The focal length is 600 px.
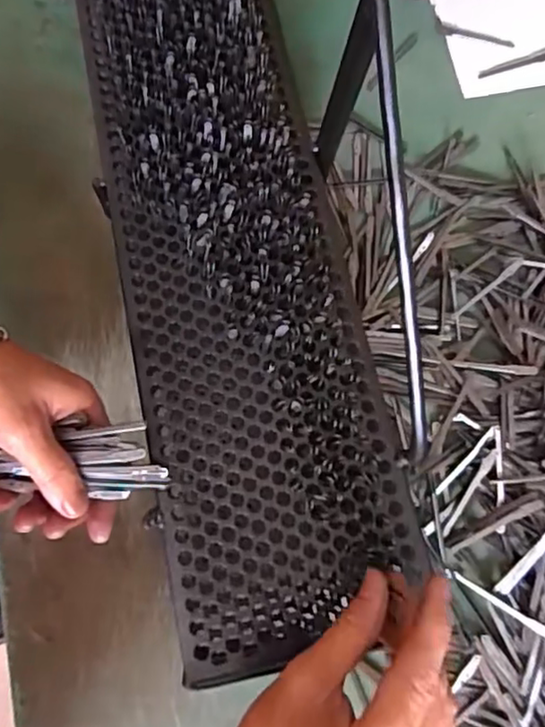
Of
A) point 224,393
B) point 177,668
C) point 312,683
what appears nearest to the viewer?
point 312,683

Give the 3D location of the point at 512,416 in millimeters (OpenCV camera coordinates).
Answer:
(164, 29, 436)

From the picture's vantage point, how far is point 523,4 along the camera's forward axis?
489 mm

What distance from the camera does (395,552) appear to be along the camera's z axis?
0.360 meters

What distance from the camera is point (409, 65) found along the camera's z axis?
0.487 m

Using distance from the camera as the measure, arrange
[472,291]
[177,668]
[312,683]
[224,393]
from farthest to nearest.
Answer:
[472,291]
[177,668]
[224,393]
[312,683]

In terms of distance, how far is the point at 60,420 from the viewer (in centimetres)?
32.9

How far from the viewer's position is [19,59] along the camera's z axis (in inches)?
18.26

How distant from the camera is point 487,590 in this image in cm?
42.5

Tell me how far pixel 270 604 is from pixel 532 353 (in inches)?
9.89

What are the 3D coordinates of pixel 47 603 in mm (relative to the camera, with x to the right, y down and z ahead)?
(-150, 150, 410)

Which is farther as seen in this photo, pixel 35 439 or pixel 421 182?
pixel 421 182

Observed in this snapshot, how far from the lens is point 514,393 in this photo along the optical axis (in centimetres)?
44.2

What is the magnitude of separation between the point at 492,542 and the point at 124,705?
0.259 meters

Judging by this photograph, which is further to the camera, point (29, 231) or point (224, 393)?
point (29, 231)

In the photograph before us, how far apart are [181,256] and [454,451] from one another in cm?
23.0

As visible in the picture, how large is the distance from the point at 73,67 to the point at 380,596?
45.6 centimetres

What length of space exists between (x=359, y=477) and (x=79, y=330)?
22.0 cm

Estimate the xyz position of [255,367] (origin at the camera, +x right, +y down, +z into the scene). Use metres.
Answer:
(-0.012, -0.004, 0.369)

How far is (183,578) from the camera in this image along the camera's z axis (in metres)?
0.350

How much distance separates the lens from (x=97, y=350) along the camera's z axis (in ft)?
1.393
